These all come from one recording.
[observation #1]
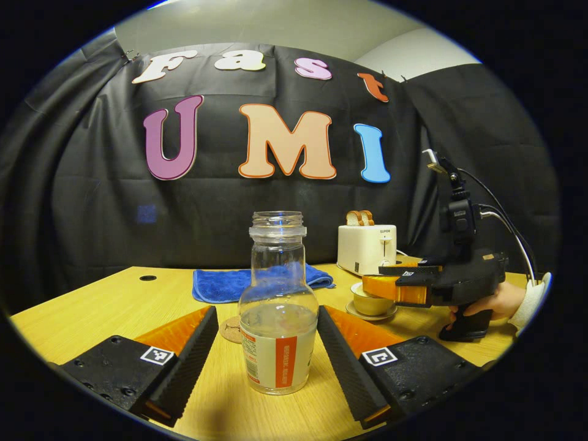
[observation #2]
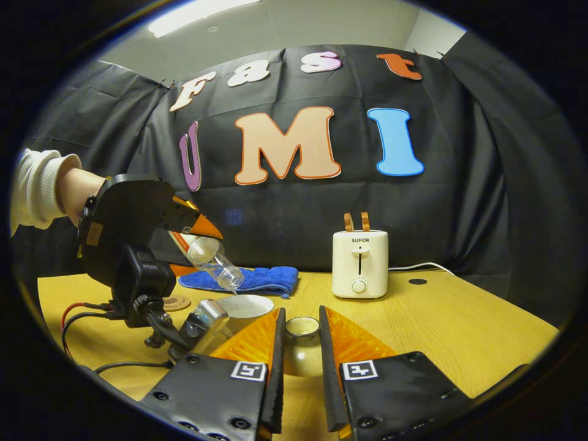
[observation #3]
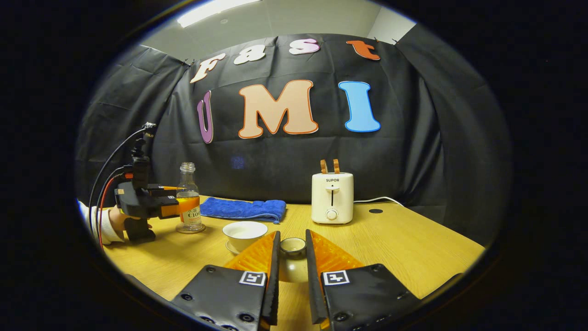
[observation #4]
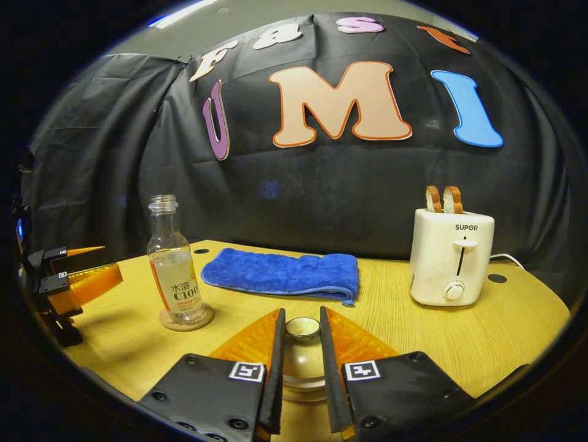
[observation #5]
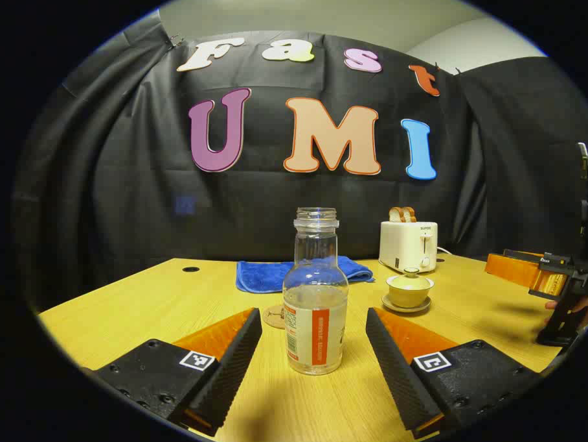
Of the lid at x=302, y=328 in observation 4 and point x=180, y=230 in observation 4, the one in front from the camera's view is the lid at x=302, y=328 in observation 4.
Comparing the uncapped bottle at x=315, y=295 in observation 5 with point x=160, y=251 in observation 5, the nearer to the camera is the uncapped bottle at x=315, y=295 in observation 5.
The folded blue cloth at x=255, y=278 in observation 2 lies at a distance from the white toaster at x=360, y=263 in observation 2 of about 27.4 cm.
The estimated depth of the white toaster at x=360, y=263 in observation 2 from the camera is 39.1 cm.
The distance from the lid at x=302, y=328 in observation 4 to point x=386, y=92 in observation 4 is 61.4 cm.
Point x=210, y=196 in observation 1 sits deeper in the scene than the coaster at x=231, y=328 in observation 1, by 31.7 cm.
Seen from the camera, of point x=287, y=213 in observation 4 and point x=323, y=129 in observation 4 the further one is point x=287, y=213 in observation 4.
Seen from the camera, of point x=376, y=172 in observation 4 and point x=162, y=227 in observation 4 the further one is point x=376, y=172 in observation 4.
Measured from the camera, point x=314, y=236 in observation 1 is 67.0 cm away.
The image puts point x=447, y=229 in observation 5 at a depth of 69.4 cm.
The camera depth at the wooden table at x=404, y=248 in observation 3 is 19.8 cm.
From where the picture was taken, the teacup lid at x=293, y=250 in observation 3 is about 11.1 cm away.
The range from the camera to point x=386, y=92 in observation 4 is 38.7 cm.
